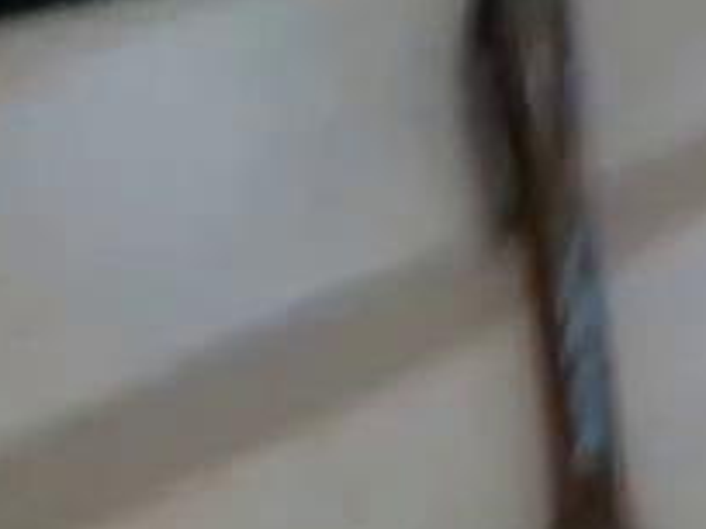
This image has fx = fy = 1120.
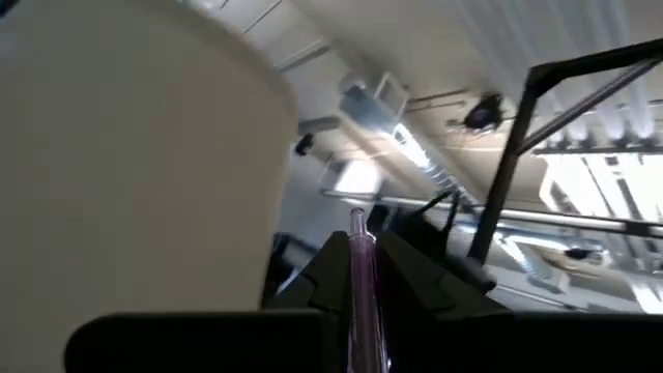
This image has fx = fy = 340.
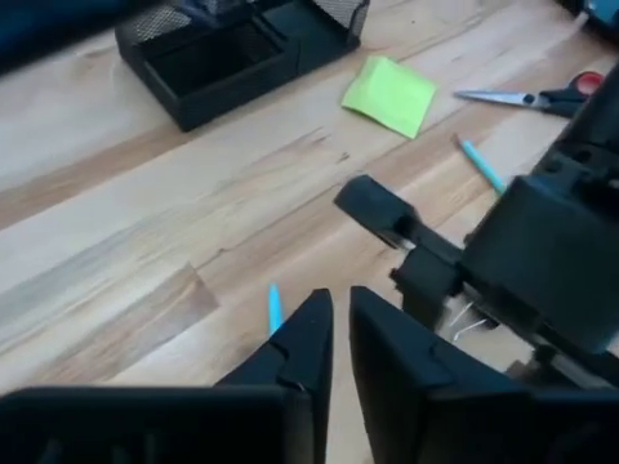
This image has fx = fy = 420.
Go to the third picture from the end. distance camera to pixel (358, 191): 6 inches
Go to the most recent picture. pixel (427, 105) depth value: 16 inches
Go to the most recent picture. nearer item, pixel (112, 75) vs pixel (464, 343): pixel (464, 343)
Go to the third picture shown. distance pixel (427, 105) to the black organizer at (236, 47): 7 inches
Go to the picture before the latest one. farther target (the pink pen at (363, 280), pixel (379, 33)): pixel (379, 33)
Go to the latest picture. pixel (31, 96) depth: 13 inches
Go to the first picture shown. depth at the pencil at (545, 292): 6 inches
